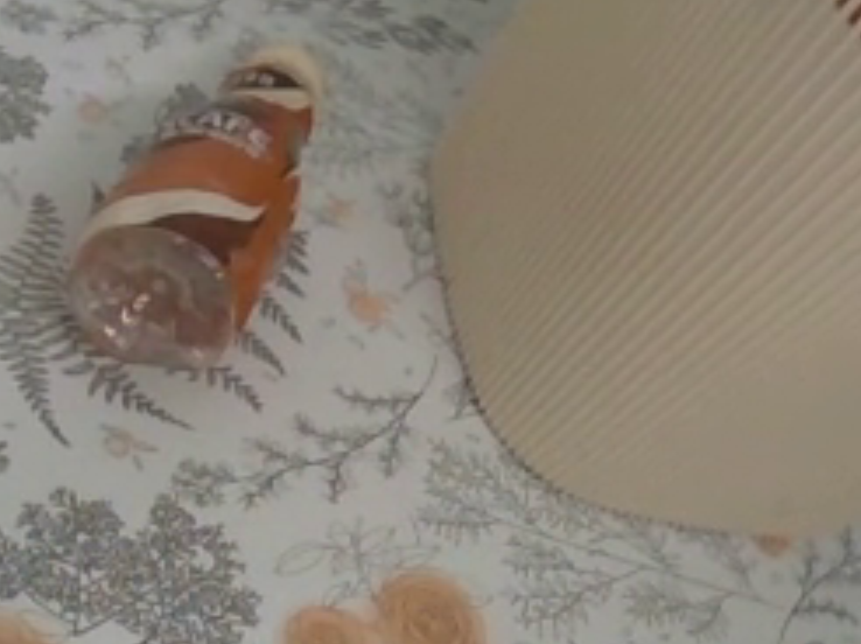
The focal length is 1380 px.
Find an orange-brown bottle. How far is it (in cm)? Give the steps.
Pixel: (183, 239)
Edge pixels: (137, 164), (284, 244)
Apparent size = sqrt((284 - 137)**2 + (244 - 164)**2) = 167 px
Physical size ~ 5.2 cm
Distance from the camera = focal length * physical size / apparent size = 1380 * 5.2 / 167 = 43.0 cm
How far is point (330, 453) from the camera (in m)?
0.470
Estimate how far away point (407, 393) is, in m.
0.500
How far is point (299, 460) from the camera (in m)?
0.462
